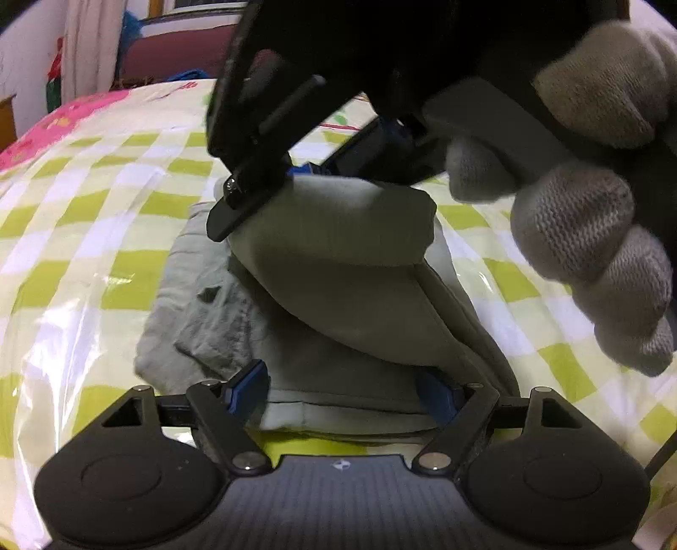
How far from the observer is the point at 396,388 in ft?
0.482

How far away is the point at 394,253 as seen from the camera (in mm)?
118

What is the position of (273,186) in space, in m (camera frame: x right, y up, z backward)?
(-0.025, 0.040, -0.111)

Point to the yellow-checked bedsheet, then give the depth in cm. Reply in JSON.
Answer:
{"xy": [93, 211], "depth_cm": 23.5}

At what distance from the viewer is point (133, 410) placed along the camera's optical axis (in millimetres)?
79

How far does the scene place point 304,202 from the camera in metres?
0.112

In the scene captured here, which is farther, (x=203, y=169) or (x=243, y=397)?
(x=203, y=169)

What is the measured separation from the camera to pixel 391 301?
0.417 ft

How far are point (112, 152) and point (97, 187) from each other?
0.397 ft

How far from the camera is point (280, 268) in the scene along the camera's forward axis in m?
0.130

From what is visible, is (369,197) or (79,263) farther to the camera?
(79,263)

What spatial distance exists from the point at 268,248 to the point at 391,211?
5.2cm

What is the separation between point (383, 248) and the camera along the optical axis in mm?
117

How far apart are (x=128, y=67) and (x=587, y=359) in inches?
94.50

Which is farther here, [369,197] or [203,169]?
[203,169]

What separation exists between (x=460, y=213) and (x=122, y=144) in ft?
1.652

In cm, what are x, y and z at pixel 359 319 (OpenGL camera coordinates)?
(0.8, -1.0, -12.9)

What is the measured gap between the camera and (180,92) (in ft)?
2.229

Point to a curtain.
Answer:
[88,46]
